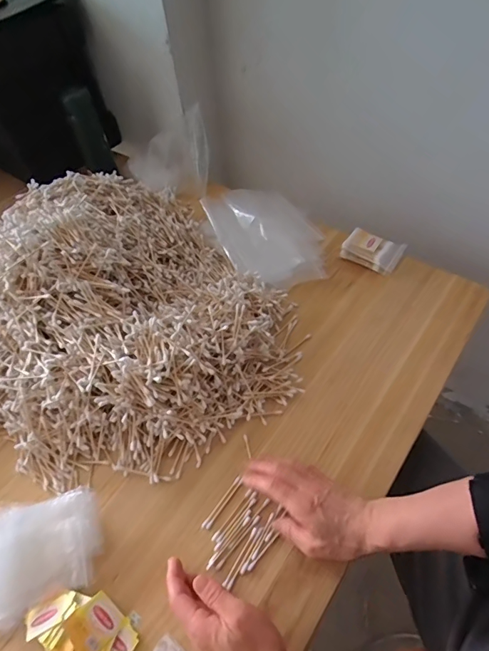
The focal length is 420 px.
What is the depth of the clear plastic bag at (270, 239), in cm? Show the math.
Edges: (202, 199), (324, 276)
Real size ~ 23.9 cm
Size in the image = sqrt((324 - 202)**2 + (276 - 199)**2) = 144 px
Depth = focal length * real size / size in the image = 420 * 23.9 / 144 = 69.7 cm
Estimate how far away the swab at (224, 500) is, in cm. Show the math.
Edges: (241, 477), (204, 529)
Real size ~ 7.4 cm
Size in the image = sqrt((241 - 204)**2 + (529 - 477)**2) = 64 px
Depth = focal length * real size / size in the image = 420 * 7.4 / 64 = 48.6 cm
